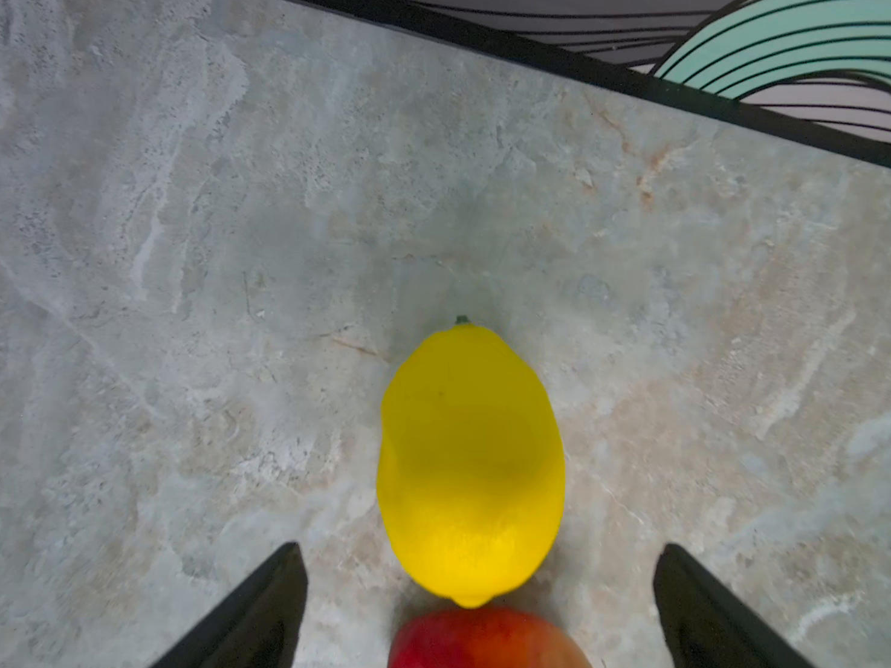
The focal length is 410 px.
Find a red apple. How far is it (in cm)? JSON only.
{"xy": [482, 644], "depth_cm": 13.9}
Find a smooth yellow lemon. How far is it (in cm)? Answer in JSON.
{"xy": [469, 486], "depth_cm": 11.8}
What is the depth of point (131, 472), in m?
0.165
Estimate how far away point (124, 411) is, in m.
0.167
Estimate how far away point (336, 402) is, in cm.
17.3
